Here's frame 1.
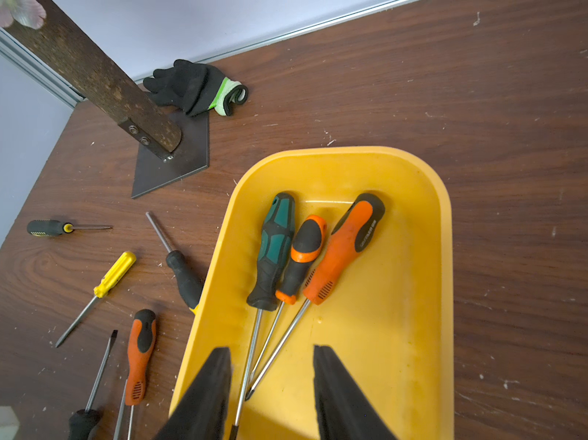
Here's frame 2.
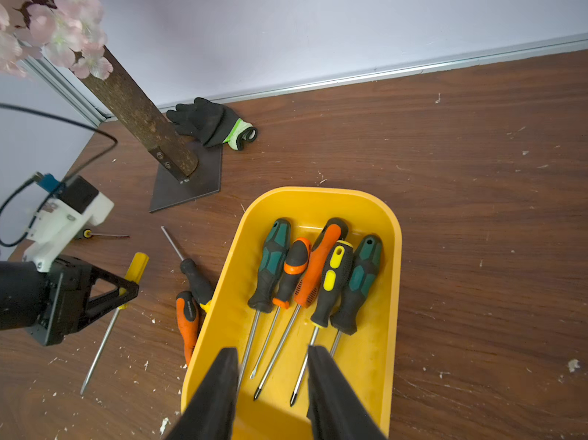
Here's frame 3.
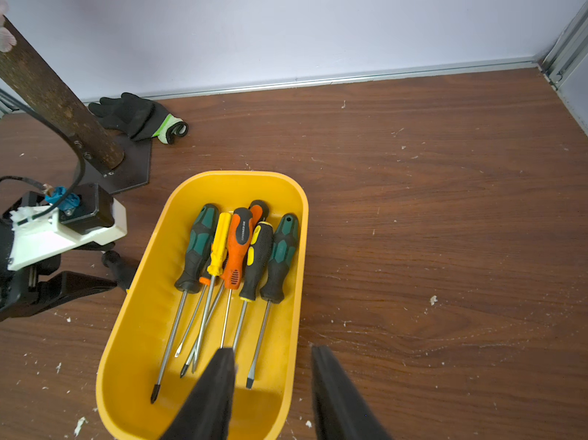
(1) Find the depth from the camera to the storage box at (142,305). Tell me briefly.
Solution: 25.6cm or so.
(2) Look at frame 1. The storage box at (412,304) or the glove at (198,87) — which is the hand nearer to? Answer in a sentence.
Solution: The storage box sits closer.
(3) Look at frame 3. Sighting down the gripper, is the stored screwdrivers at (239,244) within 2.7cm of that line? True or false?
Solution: false
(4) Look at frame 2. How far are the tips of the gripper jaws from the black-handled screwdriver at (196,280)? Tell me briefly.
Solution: Around 25.1cm to the black-handled screwdriver at (196,280).
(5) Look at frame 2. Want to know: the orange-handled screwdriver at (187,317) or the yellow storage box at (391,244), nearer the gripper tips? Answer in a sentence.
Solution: Closest is the yellow storage box.
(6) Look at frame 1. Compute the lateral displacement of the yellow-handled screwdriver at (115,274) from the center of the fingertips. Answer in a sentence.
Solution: I'd say 20.0cm left.
